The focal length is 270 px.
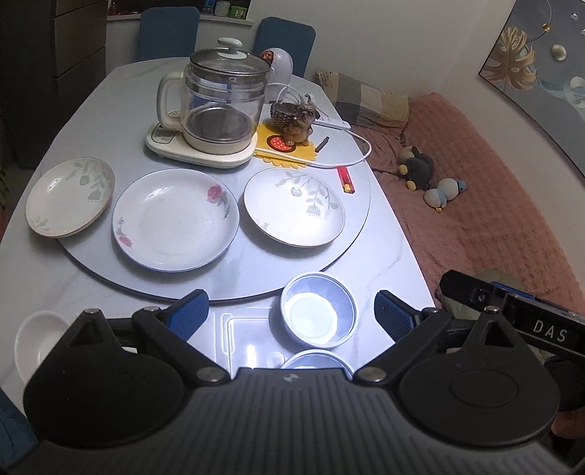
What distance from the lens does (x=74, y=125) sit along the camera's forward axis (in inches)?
19.88

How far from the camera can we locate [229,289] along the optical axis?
15.11 inches

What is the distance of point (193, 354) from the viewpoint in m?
0.068

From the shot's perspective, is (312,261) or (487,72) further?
(487,72)

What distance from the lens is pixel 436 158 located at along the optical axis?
1.554 meters

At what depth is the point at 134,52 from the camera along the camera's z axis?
127.4cm

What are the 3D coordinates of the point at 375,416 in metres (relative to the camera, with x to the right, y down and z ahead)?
(0.017, 0.039, 0.045)

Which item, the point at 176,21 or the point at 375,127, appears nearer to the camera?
the point at 176,21

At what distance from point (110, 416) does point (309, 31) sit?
1865 millimetres

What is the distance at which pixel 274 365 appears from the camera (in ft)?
1.154

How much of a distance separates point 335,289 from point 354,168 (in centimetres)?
36.2

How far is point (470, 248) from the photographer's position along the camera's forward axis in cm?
124.8

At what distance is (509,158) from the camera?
4.055 ft

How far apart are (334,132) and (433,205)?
912 mm

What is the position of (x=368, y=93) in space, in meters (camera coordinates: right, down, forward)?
(0.525, -0.931, 1.657)

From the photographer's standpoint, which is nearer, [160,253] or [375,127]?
[160,253]

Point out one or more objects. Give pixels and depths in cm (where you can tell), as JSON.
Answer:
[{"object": "white bowl", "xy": [37, 339]}, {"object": "round turntable", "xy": [350, 234], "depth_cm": 52.5}, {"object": "red lighter", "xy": [346, 179], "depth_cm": 62.2}, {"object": "small leaf-patterned plate", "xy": [69, 197], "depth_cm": 38.0}, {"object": "pale blue bowl", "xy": [318, 314], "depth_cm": 42.0}, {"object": "dog figurine", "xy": [296, 121], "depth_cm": 59.1}]

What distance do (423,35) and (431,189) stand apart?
1.165 metres
